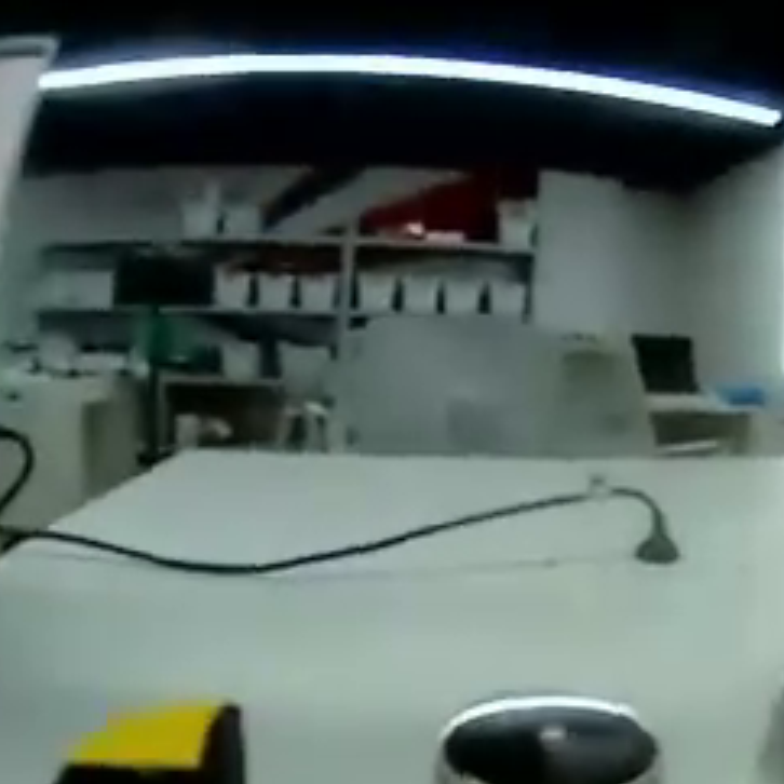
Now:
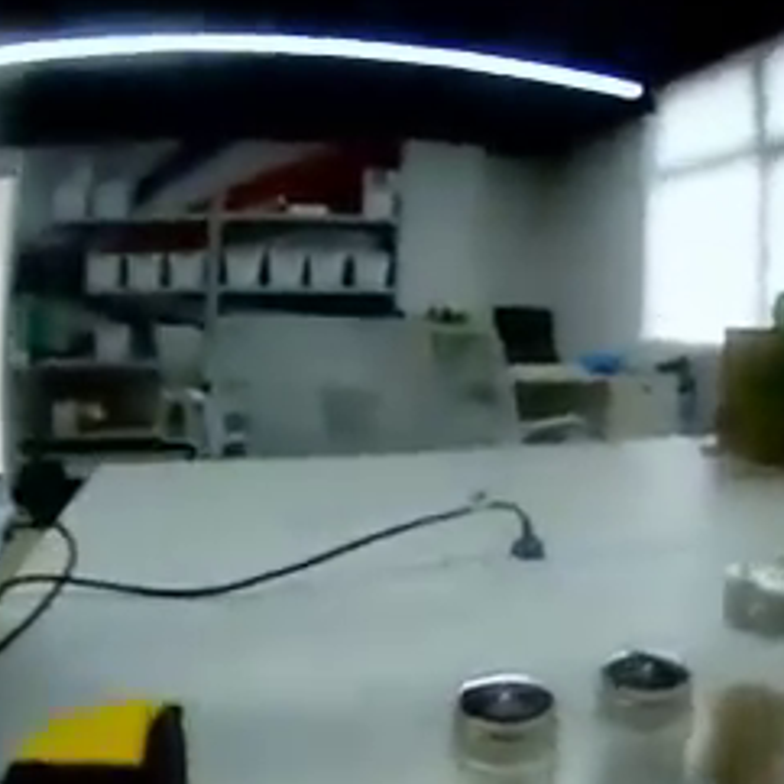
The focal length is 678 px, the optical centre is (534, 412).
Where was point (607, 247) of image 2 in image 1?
[747, 280]
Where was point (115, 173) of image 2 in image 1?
[245, 194]
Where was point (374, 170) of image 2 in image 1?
[510, 199]
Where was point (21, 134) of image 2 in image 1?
[149, 152]
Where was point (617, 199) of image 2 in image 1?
[756, 230]
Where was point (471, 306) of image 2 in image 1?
[607, 333]
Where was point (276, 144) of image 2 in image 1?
[410, 170]
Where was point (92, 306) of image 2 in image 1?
[220, 323]
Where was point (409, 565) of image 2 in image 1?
[506, 561]
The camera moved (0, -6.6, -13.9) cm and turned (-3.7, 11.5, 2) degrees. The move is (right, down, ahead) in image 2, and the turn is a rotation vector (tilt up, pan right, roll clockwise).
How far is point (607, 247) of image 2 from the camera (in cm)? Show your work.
Same point in image 1: (747, 280)
Lens distortion: too large to triangulate
Estimated depth: about 499.5 cm
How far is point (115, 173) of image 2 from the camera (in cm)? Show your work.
Same point in image 1: (245, 194)
Lens distortion: too large to triangulate
Estimated depth: about 425.5 cm
